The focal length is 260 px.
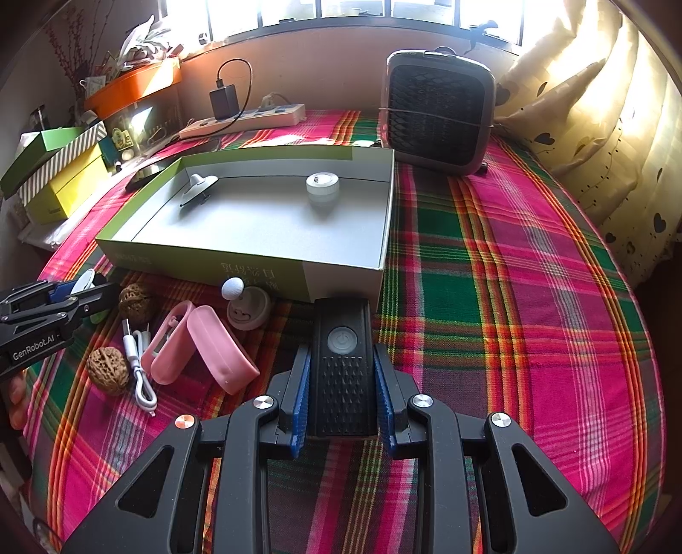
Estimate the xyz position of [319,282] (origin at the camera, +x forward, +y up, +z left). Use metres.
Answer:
(0.130, 0.002, 0.010)

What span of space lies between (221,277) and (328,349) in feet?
0.273

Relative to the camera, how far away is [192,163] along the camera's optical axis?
24.4cm

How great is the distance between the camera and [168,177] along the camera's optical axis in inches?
9.04

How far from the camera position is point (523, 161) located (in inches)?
12.34

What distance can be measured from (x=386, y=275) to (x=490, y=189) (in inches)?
7.19

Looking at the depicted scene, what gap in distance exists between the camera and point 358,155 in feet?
0.701

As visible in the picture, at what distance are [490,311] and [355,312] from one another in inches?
3.49

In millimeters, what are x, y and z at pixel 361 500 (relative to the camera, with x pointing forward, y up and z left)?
(85, -92, -10)

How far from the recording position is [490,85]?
16.0cm

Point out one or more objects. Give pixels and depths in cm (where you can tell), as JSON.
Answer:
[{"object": "power button", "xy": [342, 339], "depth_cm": 11.2}, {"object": "white USB cable", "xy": [139, 375]}, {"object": "pink silicone case", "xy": [200, 347], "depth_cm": 10.9}, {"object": "small heater", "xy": [439, 111], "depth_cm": 19.8}]

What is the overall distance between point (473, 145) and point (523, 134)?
0.985 ft

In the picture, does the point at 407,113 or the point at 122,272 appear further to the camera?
the point at 407,113

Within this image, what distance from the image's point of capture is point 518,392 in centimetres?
10.9

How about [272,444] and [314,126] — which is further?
[314,126]

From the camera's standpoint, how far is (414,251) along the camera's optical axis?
0.176 meters

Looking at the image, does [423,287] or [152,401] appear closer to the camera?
[152,401]

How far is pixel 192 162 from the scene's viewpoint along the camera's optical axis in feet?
0.803
